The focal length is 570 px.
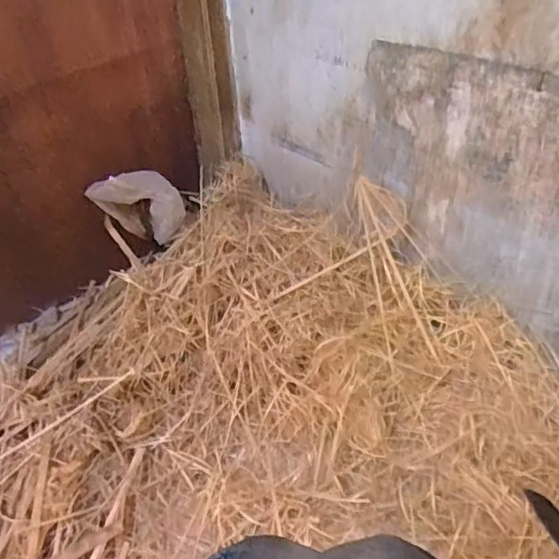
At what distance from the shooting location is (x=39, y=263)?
1273mm

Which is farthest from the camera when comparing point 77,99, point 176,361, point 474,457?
point 77,99

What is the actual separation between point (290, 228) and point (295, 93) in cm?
28.7

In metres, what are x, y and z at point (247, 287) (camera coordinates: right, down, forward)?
(-0.061, 0.014, 1.084)

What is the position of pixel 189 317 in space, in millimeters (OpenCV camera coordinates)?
(-166, 71, 1055)

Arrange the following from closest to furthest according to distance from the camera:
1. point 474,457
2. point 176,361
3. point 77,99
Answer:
1. point 474,457
2. point 176,361
3. point 77,99

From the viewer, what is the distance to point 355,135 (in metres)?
1.111

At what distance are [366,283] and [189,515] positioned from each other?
0.514m

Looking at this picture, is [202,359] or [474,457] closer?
[474,457]

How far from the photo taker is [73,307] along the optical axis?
4.310ft

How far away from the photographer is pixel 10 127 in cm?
115.6

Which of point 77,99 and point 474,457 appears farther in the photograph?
point 77,99

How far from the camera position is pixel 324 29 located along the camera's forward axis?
105.3cm

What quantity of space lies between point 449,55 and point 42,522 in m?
0.964

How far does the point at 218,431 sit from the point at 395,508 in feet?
1.077

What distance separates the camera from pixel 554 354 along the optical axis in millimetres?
1004

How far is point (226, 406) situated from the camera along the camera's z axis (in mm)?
1029

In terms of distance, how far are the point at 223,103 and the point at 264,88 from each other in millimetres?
116

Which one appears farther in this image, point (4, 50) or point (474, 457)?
point (4, 50)

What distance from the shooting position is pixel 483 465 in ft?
3.042

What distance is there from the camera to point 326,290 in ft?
3.551

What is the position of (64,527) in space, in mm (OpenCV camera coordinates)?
(-331, 383, 878)

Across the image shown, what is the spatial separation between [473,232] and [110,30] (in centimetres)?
83.6
